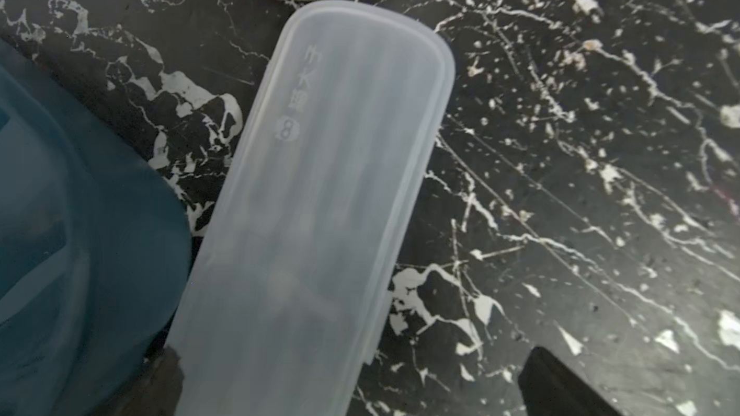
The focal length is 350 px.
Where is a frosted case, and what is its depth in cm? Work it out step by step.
Position in the image: (342, 166)
Endpoints: (209, 229), (387, 288)
Span in pixels = sqrt((387 - 209)**2 + (288 - 229)**2) = 188 px
Actual span ~ 8.0 cm
Depth = focal length * actual span / span in pixels = 350 * 8.0 / 188 = 14.9 cm
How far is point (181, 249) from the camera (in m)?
0.142
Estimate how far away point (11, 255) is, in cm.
16.7
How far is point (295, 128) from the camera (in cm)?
15.1
